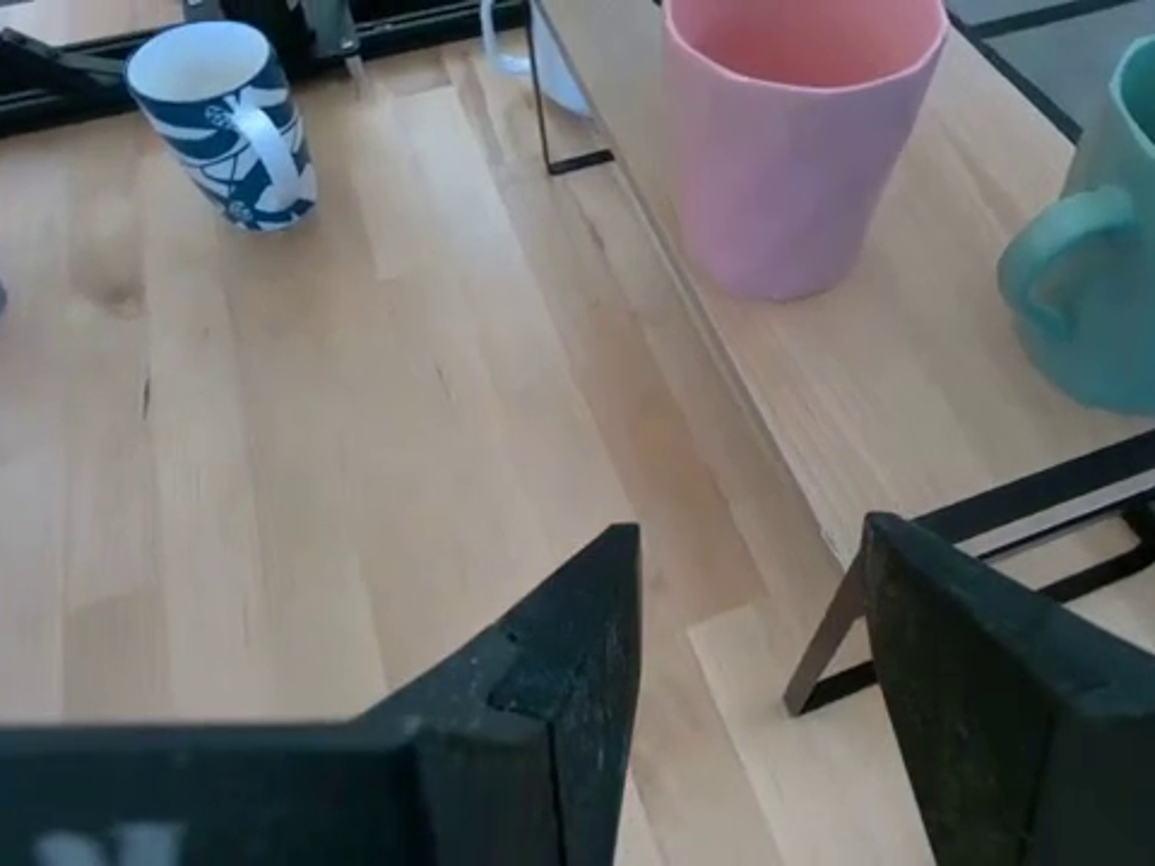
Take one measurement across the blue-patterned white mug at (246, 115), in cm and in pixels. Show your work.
True span ≈ 7.8 cm
Edge pixels: (179, 160), (287, 88)
Span in pixels = √((287 - 179)² + (160 - 88)²) = 130 px
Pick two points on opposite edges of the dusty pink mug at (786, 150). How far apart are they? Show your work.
True span ≈ 7.3 cm
Edge pixels: (674, 150), (901, 150)
Span in pixels = 901 - 674 = 227 px
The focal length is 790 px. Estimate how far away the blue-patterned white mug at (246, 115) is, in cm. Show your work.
Distance from the camera = focal length · true span / span in pixels = 790 · 7.8 / 130 = 47.4 cm
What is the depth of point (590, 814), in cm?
7.3
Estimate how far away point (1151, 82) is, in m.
0.23
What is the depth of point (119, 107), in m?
0.59
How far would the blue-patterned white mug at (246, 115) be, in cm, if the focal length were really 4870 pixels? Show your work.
Distance from the camera = focal length · true span / span in pixels = 4870 · 7.8 / 130 = 292.2 cm
